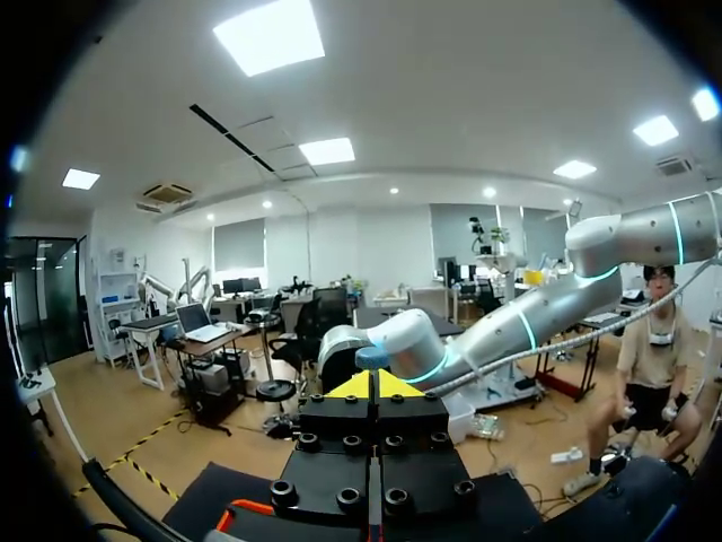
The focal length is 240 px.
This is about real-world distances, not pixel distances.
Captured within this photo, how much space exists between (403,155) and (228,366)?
3.19 metres

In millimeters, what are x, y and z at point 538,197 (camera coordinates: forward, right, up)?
(3748, 3352, 1715)

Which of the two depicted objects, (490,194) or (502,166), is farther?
(490,194)

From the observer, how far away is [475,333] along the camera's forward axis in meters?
0.38

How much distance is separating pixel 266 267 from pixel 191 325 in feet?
11.46

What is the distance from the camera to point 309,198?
13.235ft

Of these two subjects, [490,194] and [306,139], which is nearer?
[306,139]

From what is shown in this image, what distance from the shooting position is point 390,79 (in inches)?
52.69

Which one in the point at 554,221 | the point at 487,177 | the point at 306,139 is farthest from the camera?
the point at 554,221

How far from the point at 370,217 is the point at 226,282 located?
364.6 cm

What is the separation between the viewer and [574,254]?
31.1cm

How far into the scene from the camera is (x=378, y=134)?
225.3 centimetres

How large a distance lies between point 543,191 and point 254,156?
184.00 inches

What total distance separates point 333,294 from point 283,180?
1.95 m

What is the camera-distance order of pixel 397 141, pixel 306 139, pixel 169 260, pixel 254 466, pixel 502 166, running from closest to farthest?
pixel 254 466 < pixel 306 139 < pixel 397 141 < pixel 502 166 < pixel 169 260

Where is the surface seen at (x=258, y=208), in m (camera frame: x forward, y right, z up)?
(4.185, -2.227, 1.455)

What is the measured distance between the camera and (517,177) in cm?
308.0

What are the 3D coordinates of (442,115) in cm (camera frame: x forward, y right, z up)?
(181.8, 67.7, 159.5)

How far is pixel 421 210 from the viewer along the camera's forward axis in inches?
192.41

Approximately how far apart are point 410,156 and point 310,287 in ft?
9.39

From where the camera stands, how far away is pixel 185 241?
168.91 inches

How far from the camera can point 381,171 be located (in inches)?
125.95
